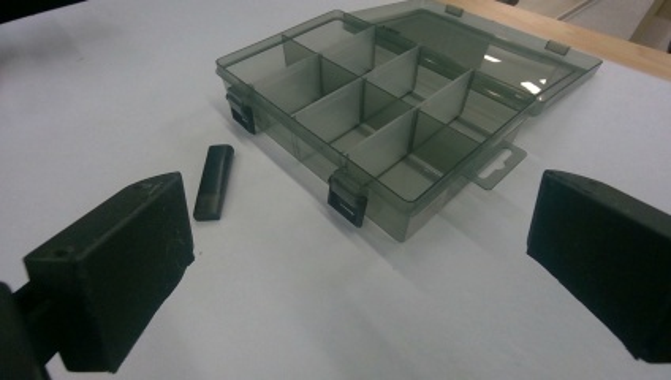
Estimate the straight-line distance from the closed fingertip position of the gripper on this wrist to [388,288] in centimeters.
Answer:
8.8

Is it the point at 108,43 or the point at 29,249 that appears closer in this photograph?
the point at 29,249

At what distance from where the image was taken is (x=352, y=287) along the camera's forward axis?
0.612 feet

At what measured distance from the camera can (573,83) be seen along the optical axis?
293mm

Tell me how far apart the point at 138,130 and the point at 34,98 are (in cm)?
12.7

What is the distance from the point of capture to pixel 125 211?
6.6cm

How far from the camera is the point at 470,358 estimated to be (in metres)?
0.162

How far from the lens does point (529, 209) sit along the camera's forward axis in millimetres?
216

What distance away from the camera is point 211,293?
18.6cm

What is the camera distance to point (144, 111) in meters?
0.293

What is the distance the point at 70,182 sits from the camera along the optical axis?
0.242m

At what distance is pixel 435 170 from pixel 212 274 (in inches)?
6.20

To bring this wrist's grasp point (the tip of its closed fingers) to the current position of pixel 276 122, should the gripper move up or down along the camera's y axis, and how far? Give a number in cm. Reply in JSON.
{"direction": "up", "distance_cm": 5.4}

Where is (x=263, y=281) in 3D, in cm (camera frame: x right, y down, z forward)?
(-3.9, 5.0, 19.0)

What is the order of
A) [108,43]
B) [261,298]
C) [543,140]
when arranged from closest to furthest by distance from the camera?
[261,298], [543,140], [108,43]

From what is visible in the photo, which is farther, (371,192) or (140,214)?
(371,192)

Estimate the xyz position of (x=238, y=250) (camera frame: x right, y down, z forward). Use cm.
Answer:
(-5.7, 3.5, 20.3)

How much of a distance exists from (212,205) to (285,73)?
0.362 feet

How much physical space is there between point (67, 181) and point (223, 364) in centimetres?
18.3

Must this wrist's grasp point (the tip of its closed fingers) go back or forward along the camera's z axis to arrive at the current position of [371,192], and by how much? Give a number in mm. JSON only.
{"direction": "forward", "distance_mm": 76}

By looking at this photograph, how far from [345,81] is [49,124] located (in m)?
0.251

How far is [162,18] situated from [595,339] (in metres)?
0.508

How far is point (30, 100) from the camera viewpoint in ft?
1.023

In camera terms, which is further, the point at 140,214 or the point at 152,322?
the point at 152,322

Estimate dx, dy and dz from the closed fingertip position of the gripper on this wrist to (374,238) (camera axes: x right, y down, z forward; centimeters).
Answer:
(1.5, 2.0, 9.3)

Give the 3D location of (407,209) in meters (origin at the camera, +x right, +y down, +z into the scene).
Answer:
(0.037, 0.009, 0.172)

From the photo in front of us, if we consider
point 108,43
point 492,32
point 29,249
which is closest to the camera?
point 29,249
